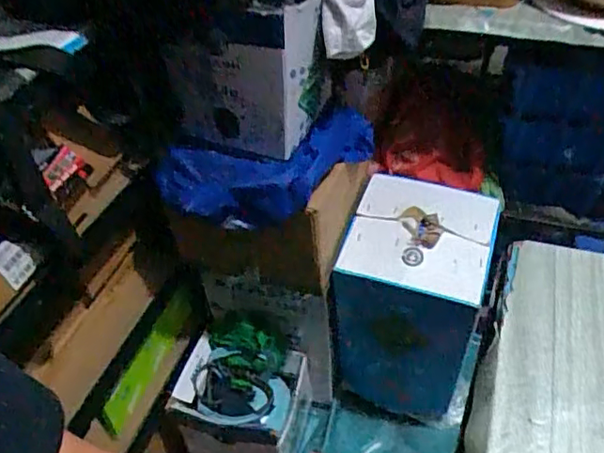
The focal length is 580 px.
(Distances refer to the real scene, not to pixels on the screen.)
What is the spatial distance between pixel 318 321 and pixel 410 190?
300mm

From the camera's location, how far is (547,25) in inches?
32.22

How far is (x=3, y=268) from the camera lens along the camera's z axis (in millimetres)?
652

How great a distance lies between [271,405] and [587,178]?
0.74 m

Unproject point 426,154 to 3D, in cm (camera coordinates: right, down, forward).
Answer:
(23.7, -13.6, 108.0)

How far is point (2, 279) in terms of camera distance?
25.80 inches

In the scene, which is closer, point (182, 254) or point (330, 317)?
point (182, 254)

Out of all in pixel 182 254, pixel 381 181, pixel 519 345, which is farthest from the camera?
pixel 381 181

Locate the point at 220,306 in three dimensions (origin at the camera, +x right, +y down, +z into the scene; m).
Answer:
(-0.153, 0.151, 1.095)

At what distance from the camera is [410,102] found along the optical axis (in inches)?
38.79

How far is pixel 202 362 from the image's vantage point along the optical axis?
3.607ft

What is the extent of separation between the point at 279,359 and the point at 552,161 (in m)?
0.65

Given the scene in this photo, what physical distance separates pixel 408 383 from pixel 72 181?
2.489ft

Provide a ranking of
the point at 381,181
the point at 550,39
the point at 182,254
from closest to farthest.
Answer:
the point at 550,39 < the point at 182,254 < the point at 381,181

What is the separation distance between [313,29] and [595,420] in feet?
1.87

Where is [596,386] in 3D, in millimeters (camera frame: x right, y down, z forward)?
(210, 114, 400)

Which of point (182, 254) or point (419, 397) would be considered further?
point (419, 397)

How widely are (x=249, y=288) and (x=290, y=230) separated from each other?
0.868ft

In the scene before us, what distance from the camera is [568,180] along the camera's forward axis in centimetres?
106.7

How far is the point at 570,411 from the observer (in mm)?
387

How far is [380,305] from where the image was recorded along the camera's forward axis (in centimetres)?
102.4

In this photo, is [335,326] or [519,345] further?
[335,326]

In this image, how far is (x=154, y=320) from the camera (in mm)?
1103
